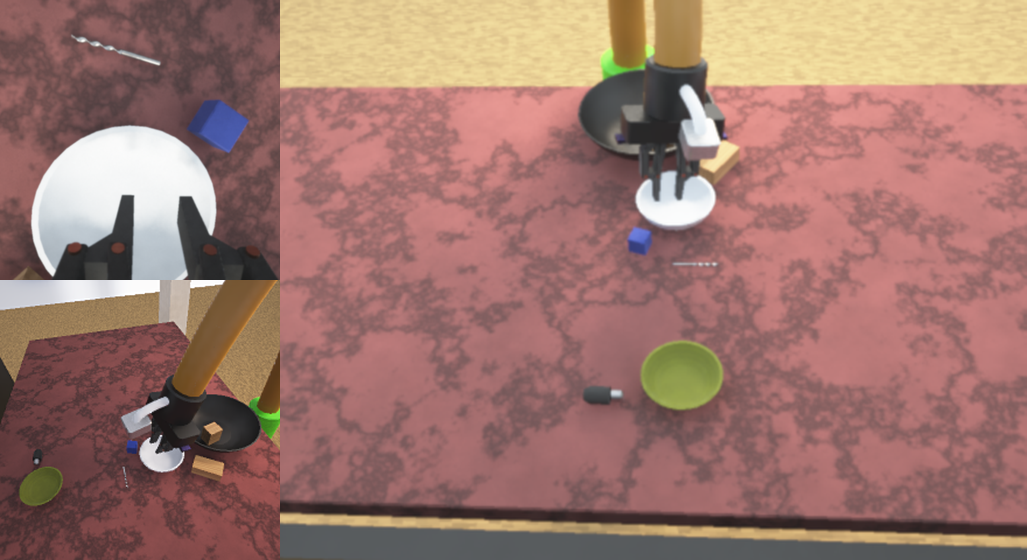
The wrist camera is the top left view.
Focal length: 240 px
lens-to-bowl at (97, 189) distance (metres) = 0.153
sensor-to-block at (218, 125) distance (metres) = 0.140
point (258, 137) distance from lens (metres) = 0.170
